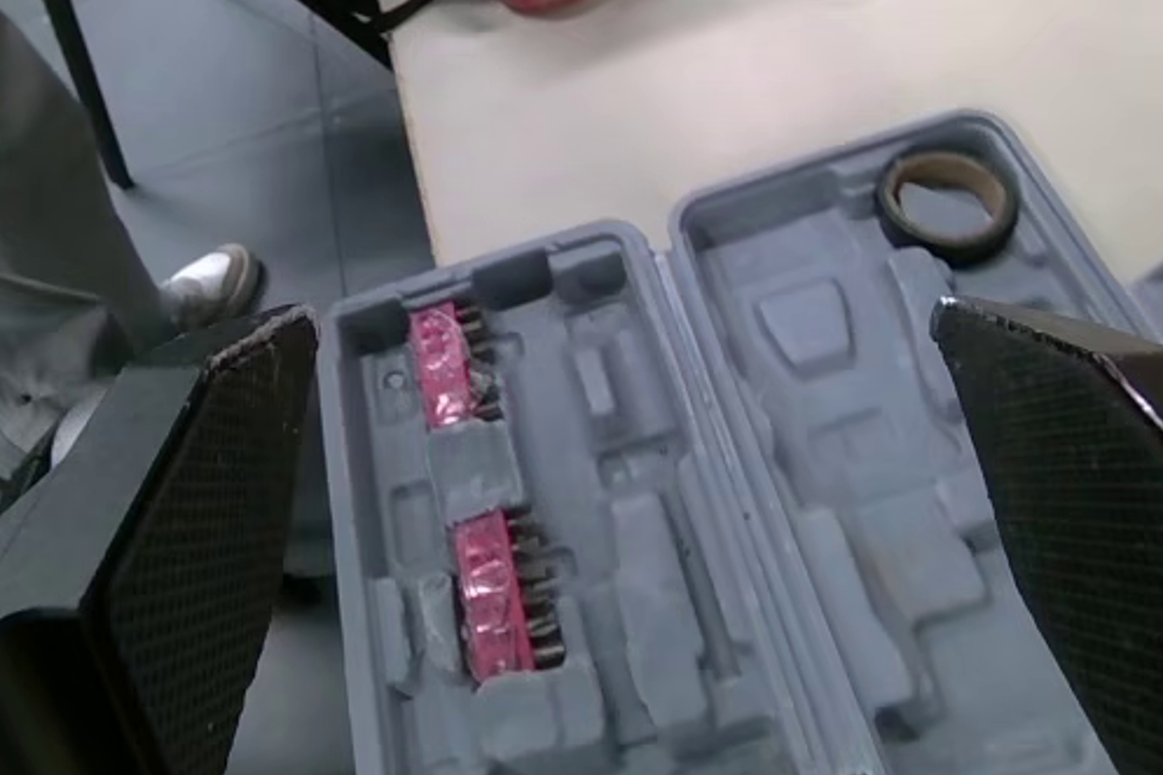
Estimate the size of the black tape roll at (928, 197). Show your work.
Actual size ≈ 4.5 cm
Endpoints: (880, 180), (1014, 228)
Apparent size = sqrt((1014 - 880)^2 + (228 - 180)^2) = 142 px
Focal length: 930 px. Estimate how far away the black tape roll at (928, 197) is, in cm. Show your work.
Distance from the camera = focal length * actual size / apparent size = 930 * 4.5 / 142 = 29.5 cm
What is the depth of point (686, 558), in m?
0.27
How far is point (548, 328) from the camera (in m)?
0.33
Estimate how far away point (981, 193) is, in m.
0.31
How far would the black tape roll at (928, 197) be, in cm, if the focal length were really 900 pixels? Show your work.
Distance from the camera = focal length * actual size / apparent size = 900 * 4.5 / 142 = 28.5 cm
